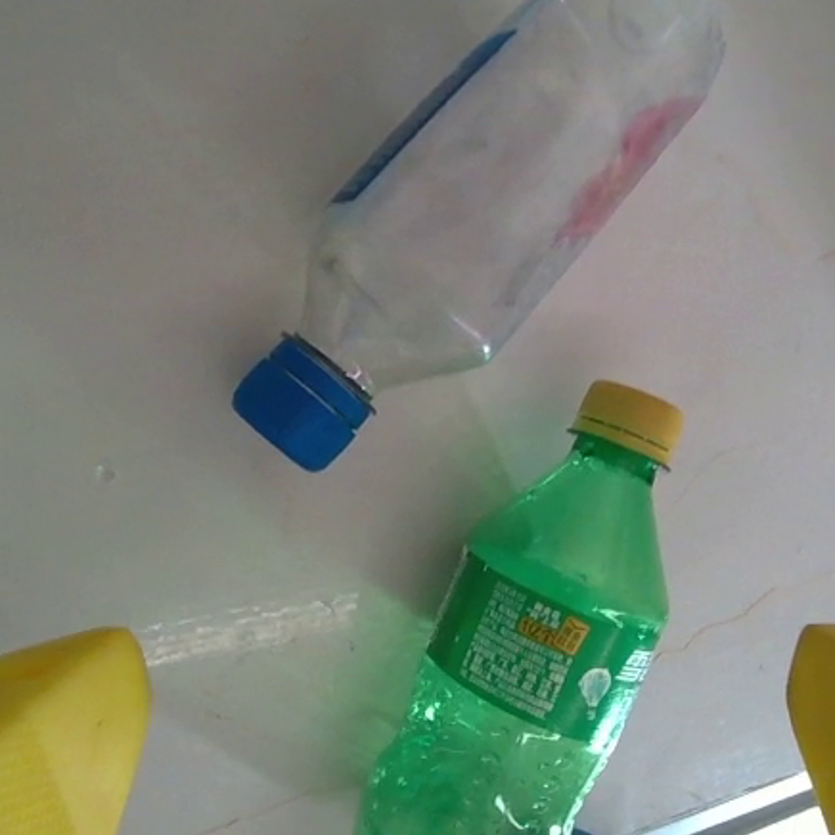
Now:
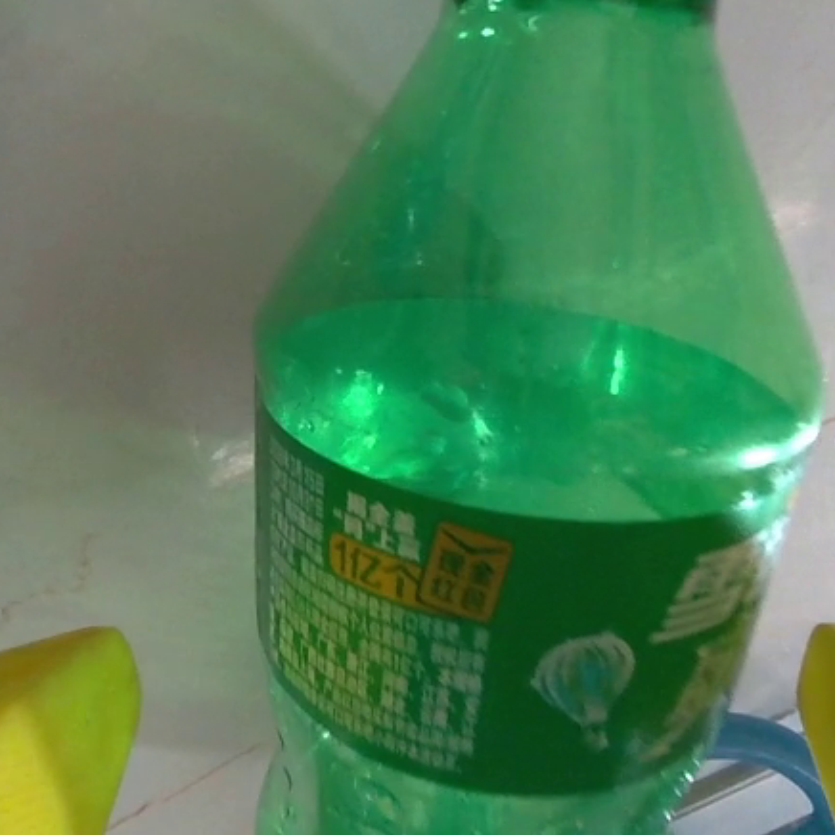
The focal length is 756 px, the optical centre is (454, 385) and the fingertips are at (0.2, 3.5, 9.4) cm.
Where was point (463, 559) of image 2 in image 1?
[572, 630]
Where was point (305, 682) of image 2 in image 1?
[483, 681]
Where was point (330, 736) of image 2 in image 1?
[490, 706]
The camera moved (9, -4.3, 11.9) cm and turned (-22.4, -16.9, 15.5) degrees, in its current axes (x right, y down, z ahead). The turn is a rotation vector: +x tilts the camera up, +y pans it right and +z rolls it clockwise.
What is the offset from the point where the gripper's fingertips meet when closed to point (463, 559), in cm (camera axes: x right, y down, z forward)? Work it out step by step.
Same point in image 1: (572, 630)
Lens distortion: small
Without the rotation = (572, 630) rotated by (22.4, 16.9, -15.5) degrees = (835, 262)
Parallax in x = 835 - 463 = 372 px
Pixels from centre = 835 - 454 = 381 px
Depth = (focal length * move right - pixels from centre * move ahead) / parallax = (756 * 9 - 381 * 11.9) / 372 = (6804 - 4533.9) / 372 = 2270.1 / 372 = 6.1 cm
Right of the camera = (x - centre x) * depth / focal length = (463 - 454) * 6.1 / 756 = 0.1 cm
Down from the camera = (y - centre y) * depth / focal length = (559 - 385) * 6.1 / 756 = 1.4 cm
Offset = (right, down, depth) - fingertips = (0.1, 1.4, 6.1) - (0.2, 3.5, 9.4) = (-0.1, -2.1, -3.3) cm
Is that point where the fingertips would close? no
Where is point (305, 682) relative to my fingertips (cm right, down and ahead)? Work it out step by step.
Same point in image 1: (483, 681)
Lens distortion: small
Without the rotation = (483, 681) rotated by (22.4, 16.9, -15.5) degrees = (746, 333)
Parallax in x = 746 - 305 = 441 px
Pixels from centre = 746 - 454 = 292 px
Depth = (focal length * move right - pixels from centre * move ahead) / parallax = (756 * 9 - 292 * 11.9) / 441 = (6804 - 3474.8) / 441 = 3329.2 / 441 = 7.5 cm
Right of the camera = (x - centre x) * depth / focal length = (305 - 454) * 7.5 / 756 = -1.5 cm
Down from the camera = (y - centre y) * depth / focal length = (682 - 385) * 7.5 / 756 = 2.9 cm
Offset = (right, down, depth) - fingertips = (-1.5, 2.9, 7.5) - (0.2, 3.5, 9.4) = (-1.7, -0.6, -1.9) cm
Is that point where the fingertips would close? maybe
